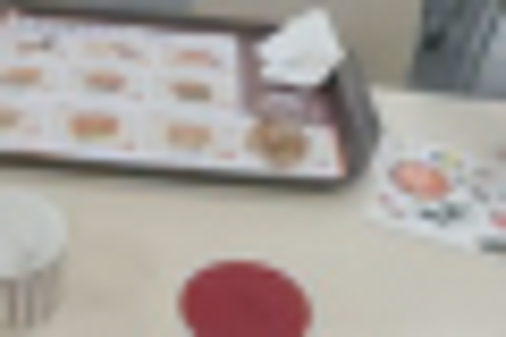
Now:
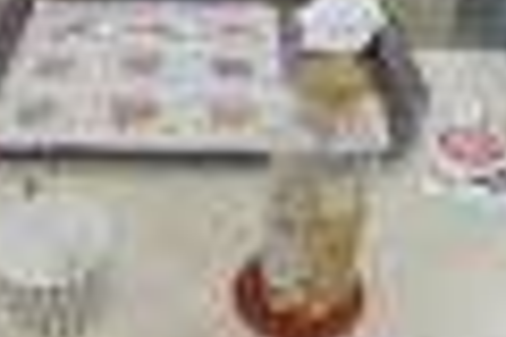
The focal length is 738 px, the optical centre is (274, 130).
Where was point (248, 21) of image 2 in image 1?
[211, 49]
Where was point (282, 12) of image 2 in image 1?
[244, 44]
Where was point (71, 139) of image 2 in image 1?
[31, 146]
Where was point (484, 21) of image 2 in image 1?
[442, 77]
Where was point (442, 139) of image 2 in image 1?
[392, 172]
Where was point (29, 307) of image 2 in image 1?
out of view
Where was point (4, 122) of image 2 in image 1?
out of view
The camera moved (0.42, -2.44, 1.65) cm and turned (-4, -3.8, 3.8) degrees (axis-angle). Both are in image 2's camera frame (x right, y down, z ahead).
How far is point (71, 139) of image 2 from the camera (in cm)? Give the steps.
Same point in image 1: (31, 146)
Lens distortion: too large to triangulate
Depth: about 60.5 cm
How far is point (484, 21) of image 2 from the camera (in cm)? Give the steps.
Same point in image 1: (442, 77)
Lens distortion: too large to triangulate
Depth: about 262.4 cm
